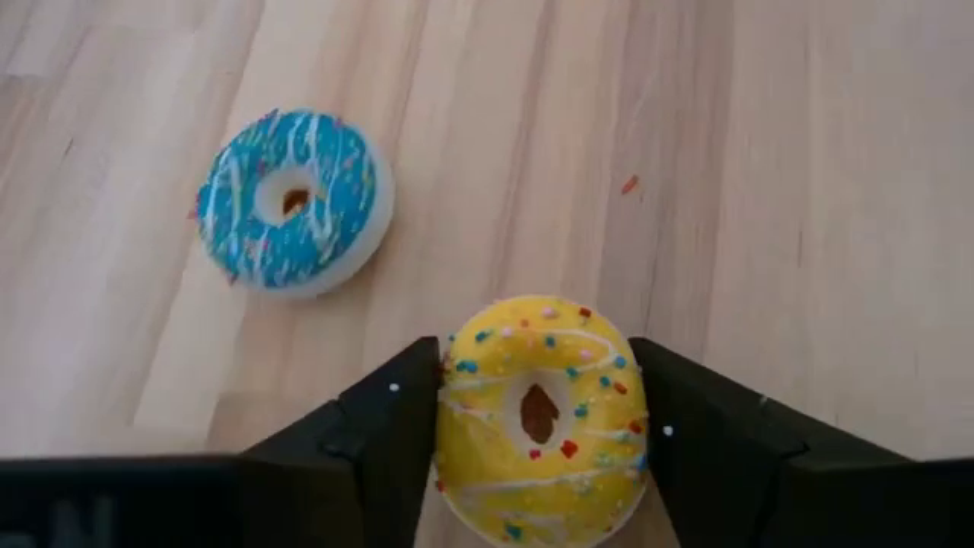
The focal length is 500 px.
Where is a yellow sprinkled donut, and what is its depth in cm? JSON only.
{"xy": [541, 419], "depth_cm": 9.3}
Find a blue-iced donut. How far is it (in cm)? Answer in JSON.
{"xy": [292, 198], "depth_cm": 11.5}
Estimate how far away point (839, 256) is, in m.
0.108
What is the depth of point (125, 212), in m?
0.141
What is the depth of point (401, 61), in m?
0.142
